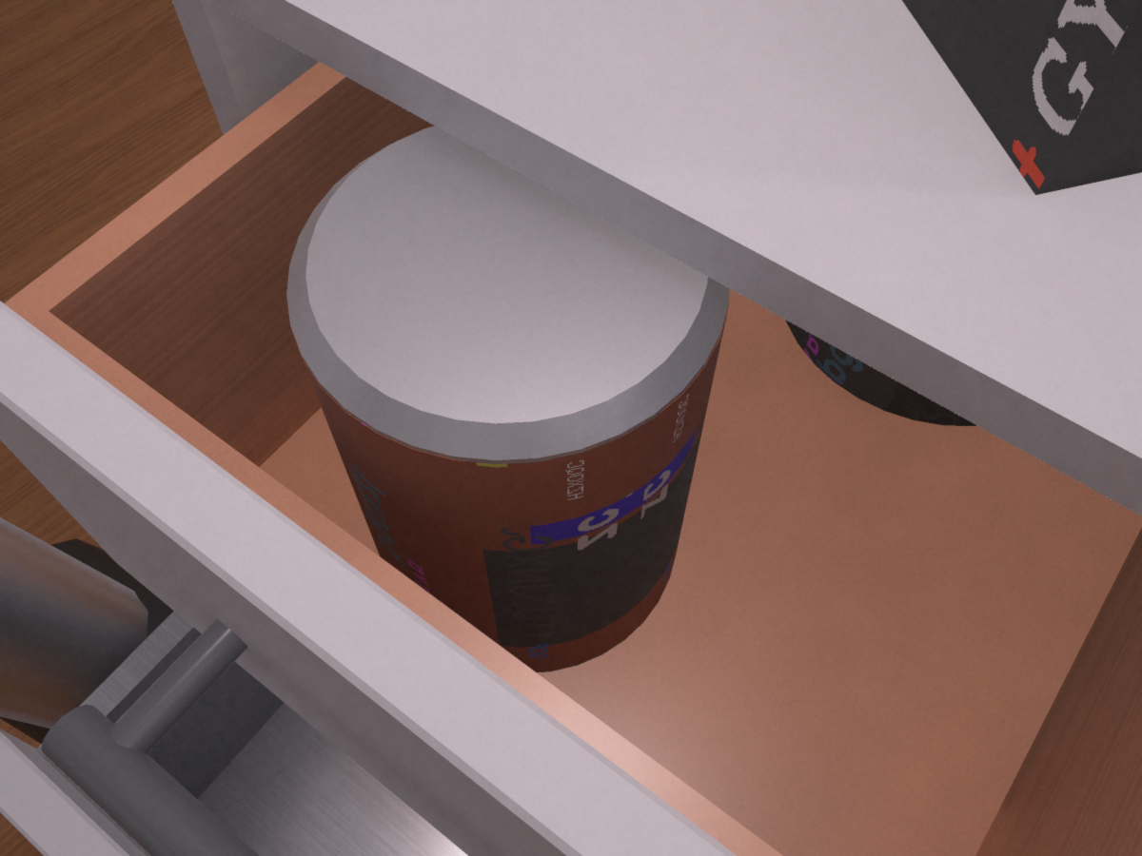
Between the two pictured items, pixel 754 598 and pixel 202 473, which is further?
pixel 754 598

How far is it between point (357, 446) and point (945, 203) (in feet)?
0.328

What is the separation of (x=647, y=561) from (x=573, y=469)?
0.059 meters

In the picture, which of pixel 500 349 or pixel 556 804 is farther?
pixel 500 349

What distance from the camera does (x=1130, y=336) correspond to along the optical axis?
14.3 cm

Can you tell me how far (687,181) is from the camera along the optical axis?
0.519 ft

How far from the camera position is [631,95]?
16.8cm

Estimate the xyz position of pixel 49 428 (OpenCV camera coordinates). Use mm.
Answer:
(-76, 0, 150)

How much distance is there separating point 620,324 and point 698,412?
1.03 inches

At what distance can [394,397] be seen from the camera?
0.154 meters

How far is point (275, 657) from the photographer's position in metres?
0.172

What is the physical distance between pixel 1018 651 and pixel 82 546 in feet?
1.324

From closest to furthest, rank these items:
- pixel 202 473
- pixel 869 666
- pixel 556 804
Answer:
pixel 556 804, pixel 202 473, pixel 869 666

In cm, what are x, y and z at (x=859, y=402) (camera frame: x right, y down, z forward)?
(8.0, -0.7, 28.4)

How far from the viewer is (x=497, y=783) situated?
0.124 metres

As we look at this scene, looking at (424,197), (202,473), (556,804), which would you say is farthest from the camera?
(424,197)

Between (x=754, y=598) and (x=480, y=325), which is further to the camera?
(x=754, y=598)

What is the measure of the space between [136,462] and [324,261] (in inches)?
1.74

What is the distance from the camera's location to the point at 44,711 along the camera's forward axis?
0.392m

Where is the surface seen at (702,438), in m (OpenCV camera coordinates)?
(0.036, 0.003, 0.278)

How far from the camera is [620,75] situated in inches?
6.72

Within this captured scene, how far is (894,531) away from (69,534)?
607 millimetres

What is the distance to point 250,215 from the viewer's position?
21.9cm
